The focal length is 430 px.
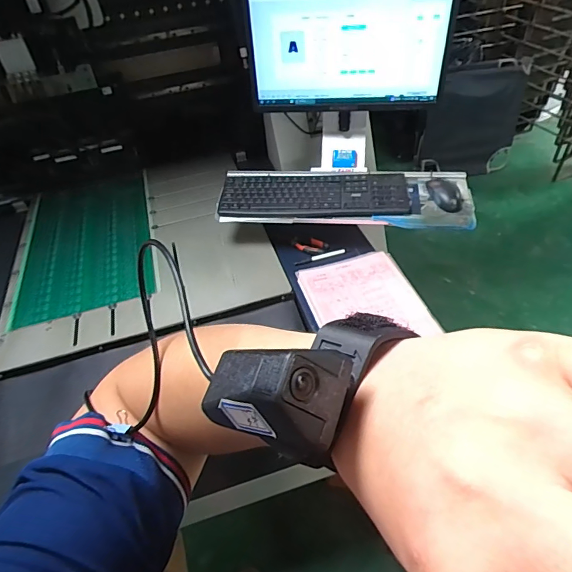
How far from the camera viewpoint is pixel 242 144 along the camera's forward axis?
4.884 feet

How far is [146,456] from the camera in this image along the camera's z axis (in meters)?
0.266

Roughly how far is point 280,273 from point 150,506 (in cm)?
76.8

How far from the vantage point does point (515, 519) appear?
0.093m

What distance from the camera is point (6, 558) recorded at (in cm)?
21.8

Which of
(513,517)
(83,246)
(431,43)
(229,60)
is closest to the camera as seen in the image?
(513,517)

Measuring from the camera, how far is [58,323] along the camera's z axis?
3.196 feet

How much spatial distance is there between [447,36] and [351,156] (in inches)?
12.53

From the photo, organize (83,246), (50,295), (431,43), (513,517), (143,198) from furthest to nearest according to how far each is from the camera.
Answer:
(143,198) > (83,246) > (50,295) > (431,43) > (513,517)

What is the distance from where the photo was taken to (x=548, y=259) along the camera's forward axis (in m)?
2.298

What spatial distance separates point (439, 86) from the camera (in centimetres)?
96.7

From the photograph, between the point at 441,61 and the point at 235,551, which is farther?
the point at 235,551

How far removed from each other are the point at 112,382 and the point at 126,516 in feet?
0.287

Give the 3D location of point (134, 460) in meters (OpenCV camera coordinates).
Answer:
(-0.093, 0.107, 0.264)

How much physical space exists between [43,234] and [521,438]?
1.333 metres

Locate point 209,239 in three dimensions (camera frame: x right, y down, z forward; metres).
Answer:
(-0.206, -0.124, 1.158)

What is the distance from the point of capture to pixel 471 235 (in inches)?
94.85

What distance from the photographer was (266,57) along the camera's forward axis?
961 millimetres

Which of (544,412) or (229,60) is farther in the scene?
(229,60)

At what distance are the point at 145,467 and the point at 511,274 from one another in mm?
2351

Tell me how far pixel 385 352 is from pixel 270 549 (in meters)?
1.425

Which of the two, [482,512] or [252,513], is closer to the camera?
[482,512]

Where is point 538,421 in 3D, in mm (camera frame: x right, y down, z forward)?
(60, 32, 102)
